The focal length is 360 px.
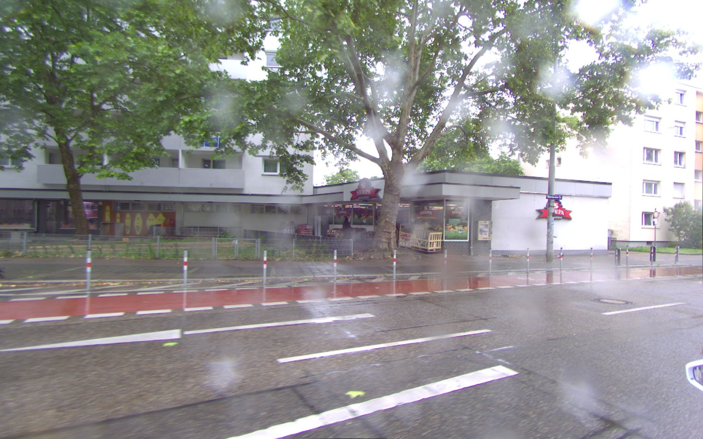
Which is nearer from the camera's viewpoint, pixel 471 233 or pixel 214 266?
pixel 214 266

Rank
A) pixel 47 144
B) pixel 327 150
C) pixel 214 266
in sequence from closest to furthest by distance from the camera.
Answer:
pixel 214 266 → pixel 327 150 → pixel 47 144

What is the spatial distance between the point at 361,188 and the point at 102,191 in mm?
19331

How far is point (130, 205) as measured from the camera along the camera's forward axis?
28.3 m

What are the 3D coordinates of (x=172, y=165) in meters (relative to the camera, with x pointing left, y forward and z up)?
(13.98, 27.72, 4.21)

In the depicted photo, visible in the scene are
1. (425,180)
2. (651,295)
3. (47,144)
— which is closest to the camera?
(651,295)

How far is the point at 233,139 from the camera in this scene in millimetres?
10262

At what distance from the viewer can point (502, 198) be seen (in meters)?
20.4

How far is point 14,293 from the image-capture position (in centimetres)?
814

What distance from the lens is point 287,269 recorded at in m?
11.8

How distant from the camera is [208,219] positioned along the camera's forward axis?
92.9ft

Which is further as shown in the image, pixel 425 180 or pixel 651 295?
pixel 425 180

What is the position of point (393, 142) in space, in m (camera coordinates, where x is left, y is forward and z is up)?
(-1.73, 15.83, 3.35)

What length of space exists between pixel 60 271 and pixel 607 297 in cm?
1383

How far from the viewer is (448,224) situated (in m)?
19.2

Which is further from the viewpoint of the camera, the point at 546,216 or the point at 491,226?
the point at 491,226

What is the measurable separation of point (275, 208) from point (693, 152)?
40399 mm

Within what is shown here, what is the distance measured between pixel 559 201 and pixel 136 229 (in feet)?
98.3

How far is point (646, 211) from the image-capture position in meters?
33.0

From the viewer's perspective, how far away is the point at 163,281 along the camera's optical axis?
9282mm

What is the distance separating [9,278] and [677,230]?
4323 cm

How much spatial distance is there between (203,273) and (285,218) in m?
18.7

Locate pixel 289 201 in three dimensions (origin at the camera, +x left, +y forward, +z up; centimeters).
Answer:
(519, 2902, 157)
